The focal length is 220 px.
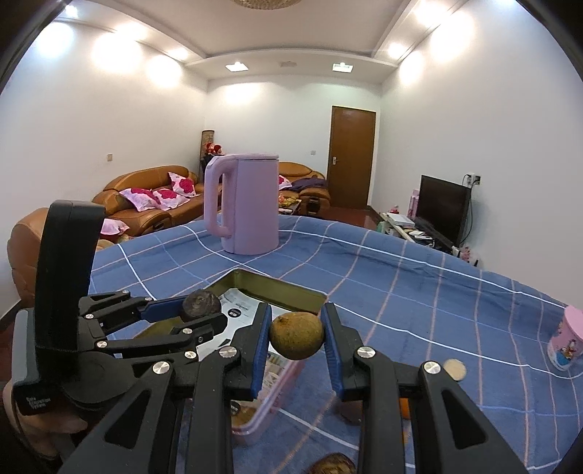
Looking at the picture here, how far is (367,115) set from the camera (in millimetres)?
3688

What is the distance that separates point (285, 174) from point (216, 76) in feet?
8.97

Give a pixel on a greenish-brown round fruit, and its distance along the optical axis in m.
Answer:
(296, 335), 0.099 m

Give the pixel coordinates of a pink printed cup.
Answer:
(566,339)

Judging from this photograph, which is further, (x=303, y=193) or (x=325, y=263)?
(x=303, y=193)

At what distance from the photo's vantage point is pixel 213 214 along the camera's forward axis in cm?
41.1

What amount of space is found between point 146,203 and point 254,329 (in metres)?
2.41

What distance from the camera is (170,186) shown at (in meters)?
2.75

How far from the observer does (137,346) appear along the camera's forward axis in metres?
0.10

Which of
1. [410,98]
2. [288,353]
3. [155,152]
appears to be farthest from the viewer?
[155,152]

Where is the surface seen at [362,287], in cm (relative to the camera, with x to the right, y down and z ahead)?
(12.3, 6.5, 38.6)

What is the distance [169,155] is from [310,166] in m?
2.61

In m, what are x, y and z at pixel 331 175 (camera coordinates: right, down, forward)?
(0.737, -1.487, 4.206)

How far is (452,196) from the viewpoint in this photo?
1.35 m

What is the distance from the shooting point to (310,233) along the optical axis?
1.738 ft

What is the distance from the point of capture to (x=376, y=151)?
3954mm

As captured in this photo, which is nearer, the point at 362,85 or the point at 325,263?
the point at 325,263

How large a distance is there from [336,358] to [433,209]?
79.76 inches

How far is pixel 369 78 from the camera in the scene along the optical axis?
318.8 cm
